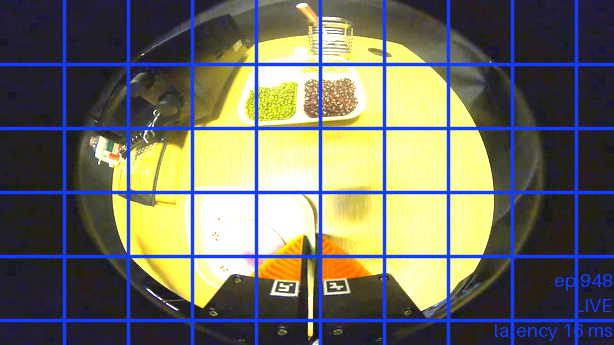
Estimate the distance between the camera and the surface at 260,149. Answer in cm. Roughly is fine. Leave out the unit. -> 17
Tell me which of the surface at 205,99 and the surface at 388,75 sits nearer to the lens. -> surface at 205,99
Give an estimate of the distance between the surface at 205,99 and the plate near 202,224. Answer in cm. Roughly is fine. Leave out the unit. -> 18
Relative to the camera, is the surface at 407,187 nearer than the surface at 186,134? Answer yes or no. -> yes
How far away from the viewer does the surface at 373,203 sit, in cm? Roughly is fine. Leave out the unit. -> 14
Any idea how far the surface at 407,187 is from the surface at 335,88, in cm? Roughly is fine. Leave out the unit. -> 16
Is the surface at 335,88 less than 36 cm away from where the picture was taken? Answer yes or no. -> yes
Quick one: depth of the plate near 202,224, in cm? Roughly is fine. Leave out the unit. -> 15
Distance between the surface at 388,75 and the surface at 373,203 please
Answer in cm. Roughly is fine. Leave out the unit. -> 23
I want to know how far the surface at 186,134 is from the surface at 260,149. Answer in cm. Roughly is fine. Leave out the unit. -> 16
